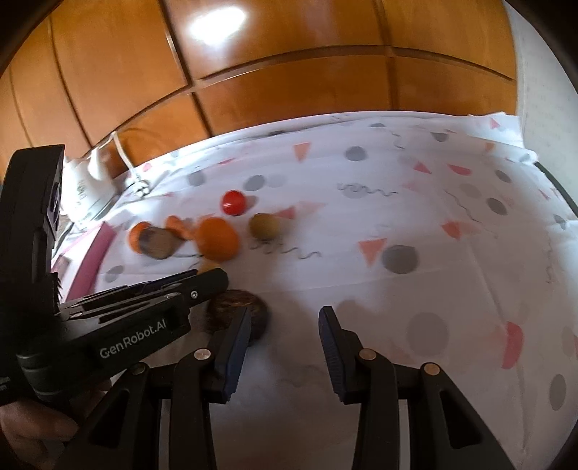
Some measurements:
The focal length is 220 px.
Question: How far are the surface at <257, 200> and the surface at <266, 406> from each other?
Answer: 0.210 meters

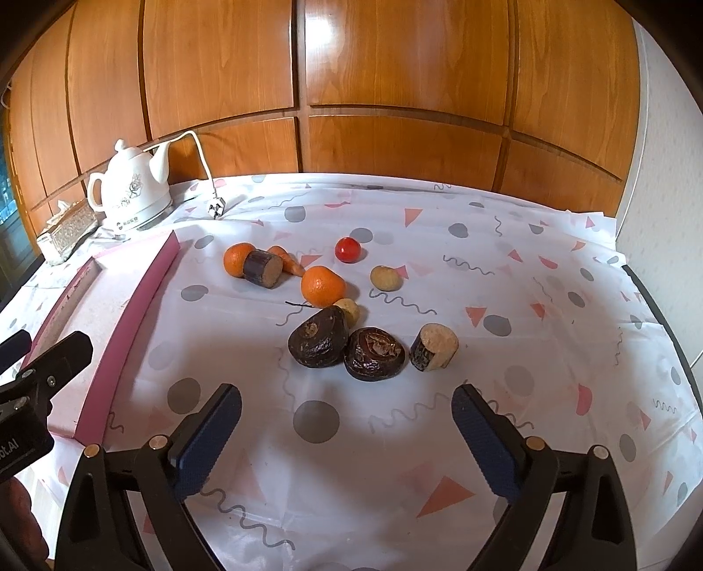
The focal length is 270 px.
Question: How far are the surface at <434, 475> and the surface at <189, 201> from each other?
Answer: 0.604 meters

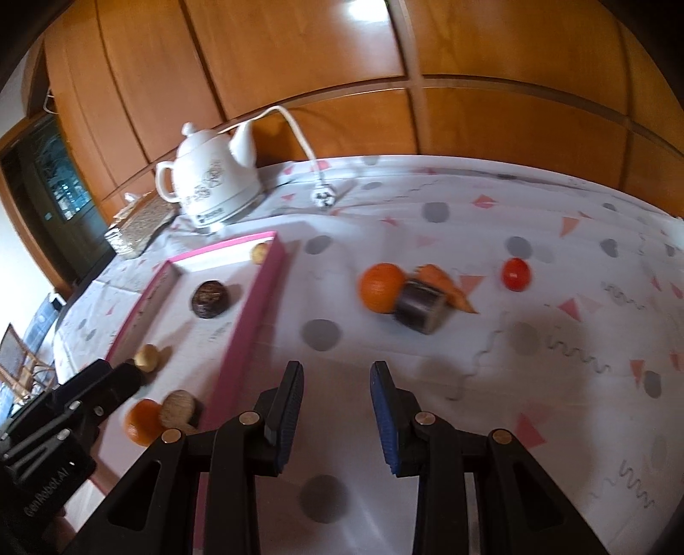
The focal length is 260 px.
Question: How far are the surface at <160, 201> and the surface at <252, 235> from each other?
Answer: 0.440 meters

